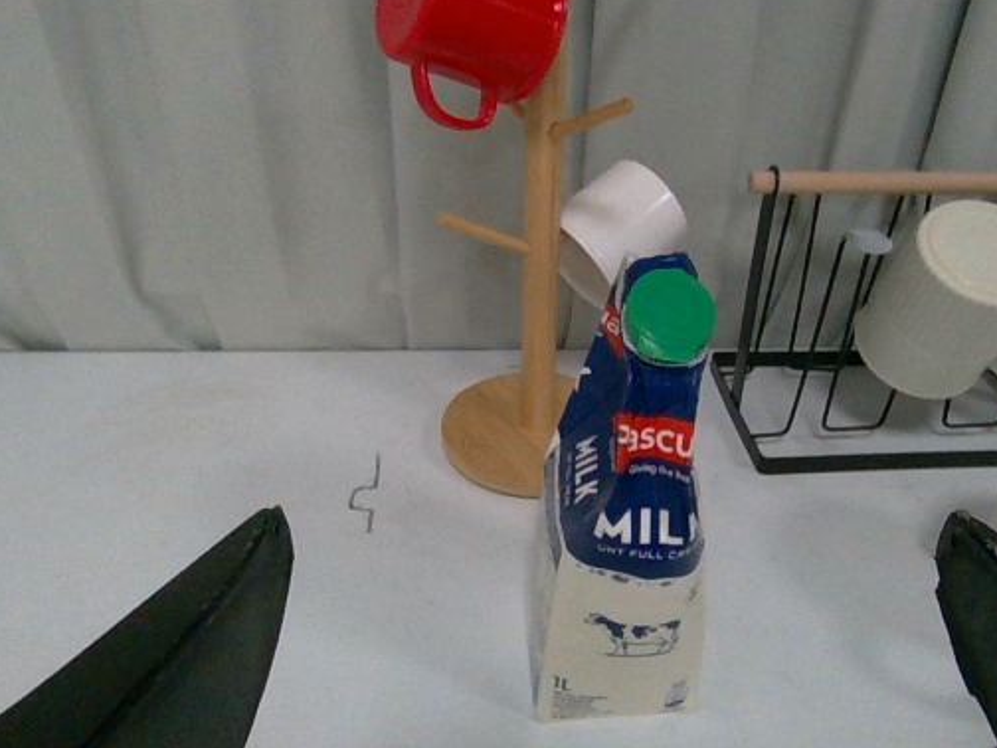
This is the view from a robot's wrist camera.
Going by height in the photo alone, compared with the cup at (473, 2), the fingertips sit lower.
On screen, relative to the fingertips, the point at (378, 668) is lower.
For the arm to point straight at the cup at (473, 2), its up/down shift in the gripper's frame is 2.9 centimeters up.
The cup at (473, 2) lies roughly 30.3 centimeters from the fingertips.
